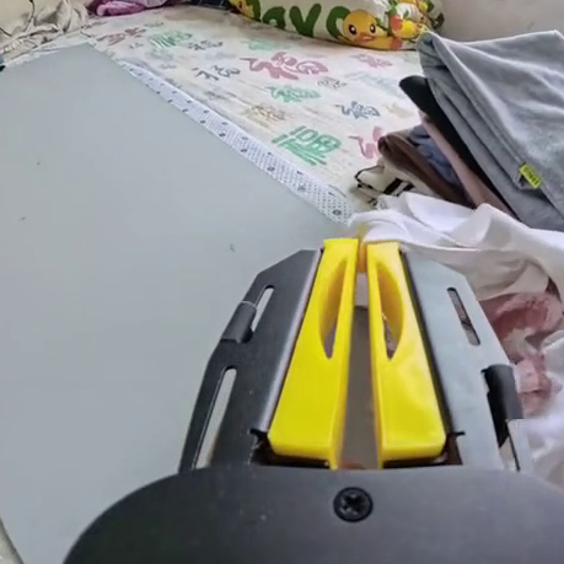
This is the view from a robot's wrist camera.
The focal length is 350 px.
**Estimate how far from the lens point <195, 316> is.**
331 mm.

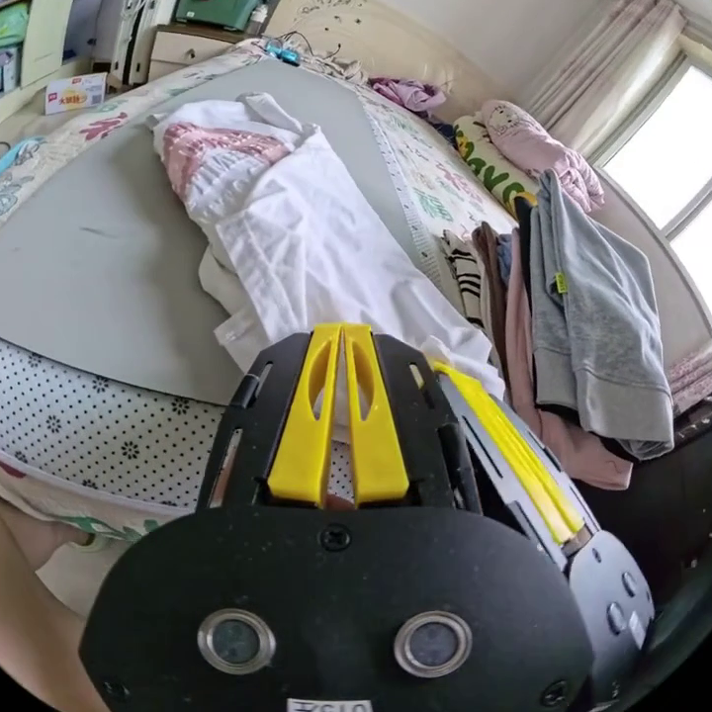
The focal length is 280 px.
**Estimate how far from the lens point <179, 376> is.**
162 mm.

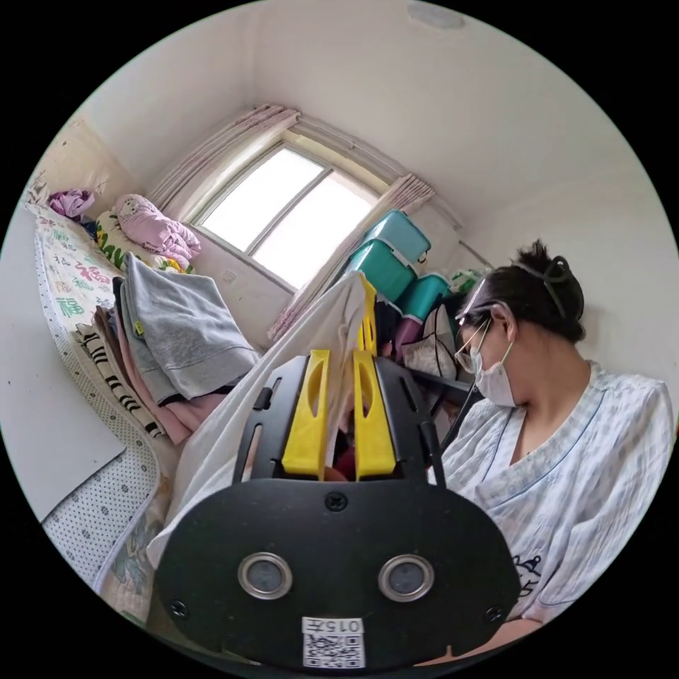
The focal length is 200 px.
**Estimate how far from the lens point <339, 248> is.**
1552 mm.

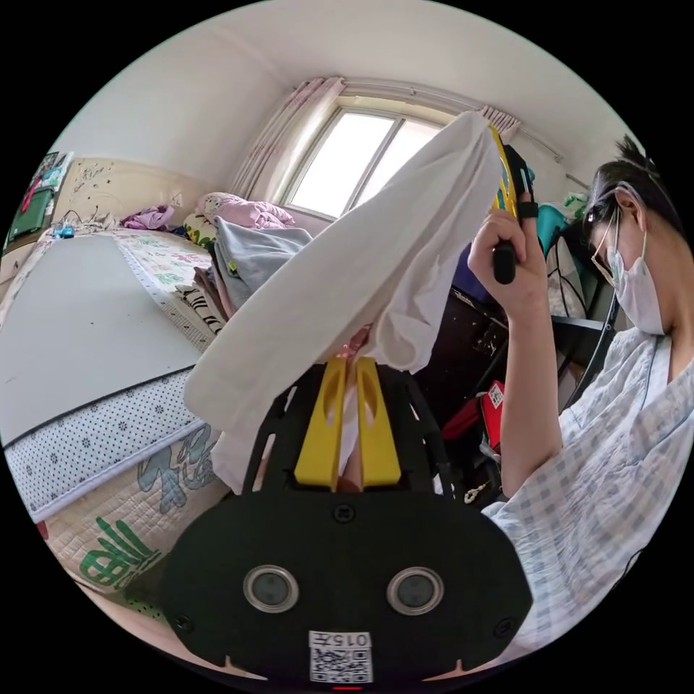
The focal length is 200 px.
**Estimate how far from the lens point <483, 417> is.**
678 mm.

